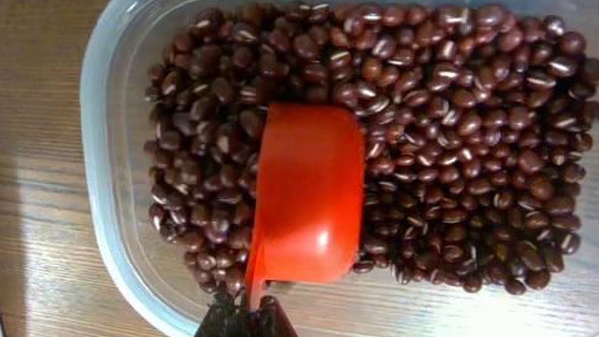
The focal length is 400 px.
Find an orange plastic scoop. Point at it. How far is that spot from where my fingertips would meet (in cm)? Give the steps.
Where the fingertips would meet: pixel (251, 316), depth ≈ 9.5 cm
Orange plastic scoop: pixel (310, 192), depth ≈ 10.6 cm
Forward = object depth - fingertip depth = 10.6 - 9.5 = 1.1 cm
Right of the fingertips ≈ 1.5 cm
Down from the fingertips ≈ -2.9 cm
Distance = √(forward² + right² + down²) = √(1.1² + 1.5² + (-2.9)²) = 3.4 cm
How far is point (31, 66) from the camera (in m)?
0.21
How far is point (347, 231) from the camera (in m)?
0.11
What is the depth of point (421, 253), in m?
0.14
